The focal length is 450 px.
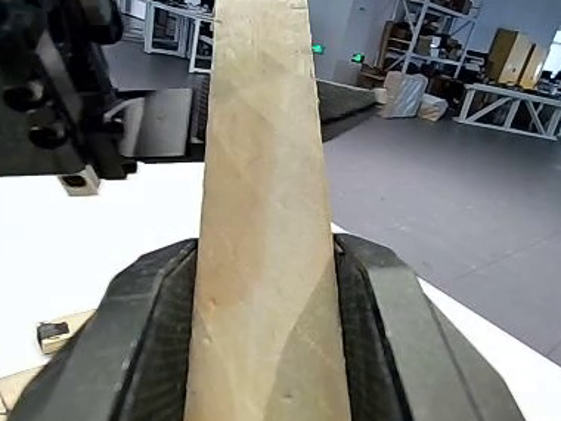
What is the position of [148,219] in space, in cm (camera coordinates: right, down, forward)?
(-15.7, 1.1, 52.6)

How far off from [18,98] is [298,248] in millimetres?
69

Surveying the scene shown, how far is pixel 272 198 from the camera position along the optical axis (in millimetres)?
102

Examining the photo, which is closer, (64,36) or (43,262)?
(64,36)

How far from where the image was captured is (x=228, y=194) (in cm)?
10.2

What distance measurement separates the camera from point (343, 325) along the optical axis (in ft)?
0.28

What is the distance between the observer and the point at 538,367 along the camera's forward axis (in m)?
0.42

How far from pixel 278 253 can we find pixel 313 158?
27 mm

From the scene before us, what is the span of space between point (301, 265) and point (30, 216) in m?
0.47

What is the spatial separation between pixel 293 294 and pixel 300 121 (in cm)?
4.7

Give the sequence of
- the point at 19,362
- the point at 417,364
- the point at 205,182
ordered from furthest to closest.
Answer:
the point at 19,362, the point at 205,182, the point at 417,364

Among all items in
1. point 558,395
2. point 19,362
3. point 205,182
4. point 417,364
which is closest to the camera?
point 417,364

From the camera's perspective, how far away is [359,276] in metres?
0.08

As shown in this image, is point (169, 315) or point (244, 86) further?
point (244, 86)

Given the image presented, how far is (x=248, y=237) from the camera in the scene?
0.313 feet

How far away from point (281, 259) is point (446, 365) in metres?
0.04

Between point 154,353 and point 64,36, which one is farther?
point 64,36

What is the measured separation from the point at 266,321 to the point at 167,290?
20 millimetres

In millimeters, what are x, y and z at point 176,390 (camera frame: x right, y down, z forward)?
(-17, 30, 73)

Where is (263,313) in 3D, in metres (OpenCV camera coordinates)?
(-0.003, 0.020, 0.086)

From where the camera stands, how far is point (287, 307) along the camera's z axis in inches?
3.41

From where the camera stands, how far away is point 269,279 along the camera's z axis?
9.0 centimetres

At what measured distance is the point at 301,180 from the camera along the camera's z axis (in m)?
0.10
